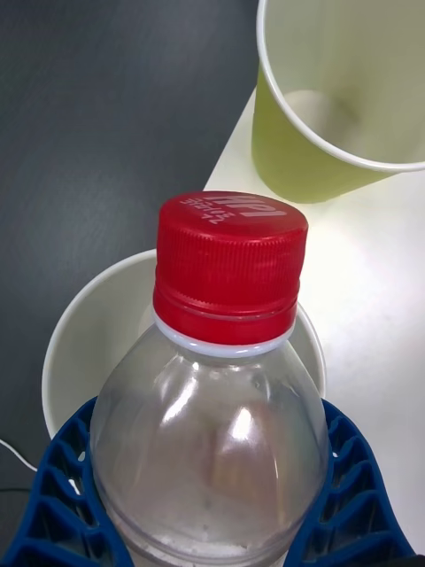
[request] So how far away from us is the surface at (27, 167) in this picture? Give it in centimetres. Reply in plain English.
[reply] The estimated depth of the surface at (27, 167) from the camera is 122.7 centimetres.
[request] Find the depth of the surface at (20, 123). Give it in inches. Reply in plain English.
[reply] The surface at (20, 123) has a depth from the camera of 48.3 inches.
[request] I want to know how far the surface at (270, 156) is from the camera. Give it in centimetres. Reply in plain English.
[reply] The surface at (270, 156) appears at a camera distance of 37.4 centimetres.
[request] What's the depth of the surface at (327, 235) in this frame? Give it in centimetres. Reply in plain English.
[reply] The surface at (327, 235) sits 48.8 centimetres from the camera.
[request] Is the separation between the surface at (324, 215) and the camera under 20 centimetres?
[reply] No
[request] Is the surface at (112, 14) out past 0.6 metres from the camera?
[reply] Yes
